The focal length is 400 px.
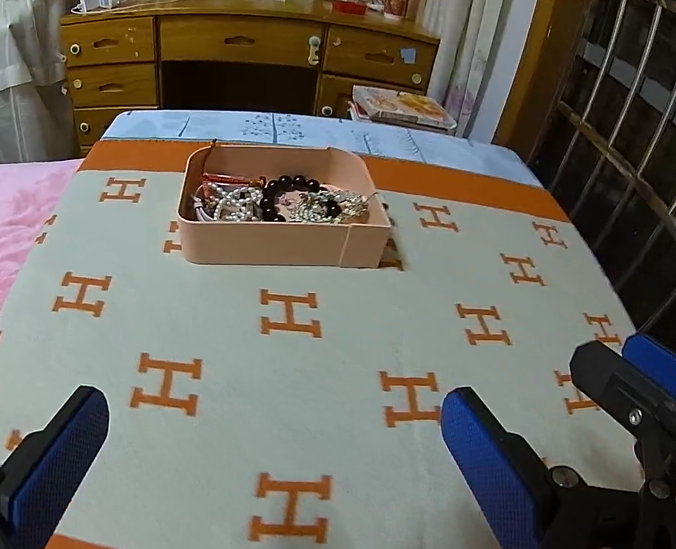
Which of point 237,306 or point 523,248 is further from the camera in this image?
point 523,248

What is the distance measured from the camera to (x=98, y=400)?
94 mm

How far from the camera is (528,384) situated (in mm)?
303

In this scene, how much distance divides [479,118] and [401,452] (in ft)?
3.804

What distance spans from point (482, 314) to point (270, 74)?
115.8 centimetres

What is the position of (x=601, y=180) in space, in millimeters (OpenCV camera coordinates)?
(615, -209, 745)

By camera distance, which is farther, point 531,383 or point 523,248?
point 523,248

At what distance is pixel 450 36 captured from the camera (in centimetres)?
100.2

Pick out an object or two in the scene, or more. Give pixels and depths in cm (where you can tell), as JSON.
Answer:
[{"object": "peach box", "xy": [278, 243], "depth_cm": 32.1}, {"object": "wooden desk", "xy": [247, 48], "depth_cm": 100.5}, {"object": "black bead bracelet", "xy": [283, 193]}]

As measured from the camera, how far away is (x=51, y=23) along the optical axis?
85.1 cm

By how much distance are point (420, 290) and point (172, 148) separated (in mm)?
339

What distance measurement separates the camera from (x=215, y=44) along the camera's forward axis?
38.69 inches

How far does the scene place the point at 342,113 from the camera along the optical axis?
1.185m

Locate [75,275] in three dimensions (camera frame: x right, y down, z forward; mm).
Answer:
(-223, 0, 286)

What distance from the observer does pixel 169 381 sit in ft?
0.805

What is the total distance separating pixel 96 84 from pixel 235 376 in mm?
1224

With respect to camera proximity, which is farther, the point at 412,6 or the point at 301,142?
the point at 412,6

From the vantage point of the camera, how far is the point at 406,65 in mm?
1082
